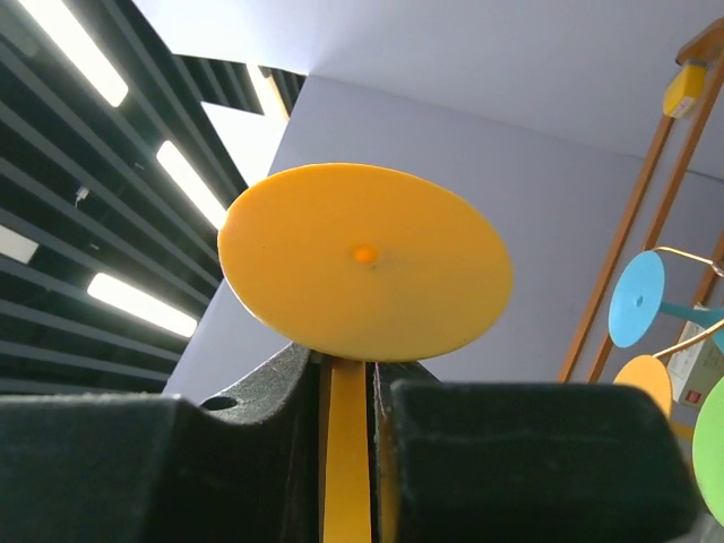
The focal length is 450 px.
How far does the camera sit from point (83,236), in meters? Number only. 2.21
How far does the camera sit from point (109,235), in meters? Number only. 2.34
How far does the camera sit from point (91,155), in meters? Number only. 2.09
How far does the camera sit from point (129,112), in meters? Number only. 2.20
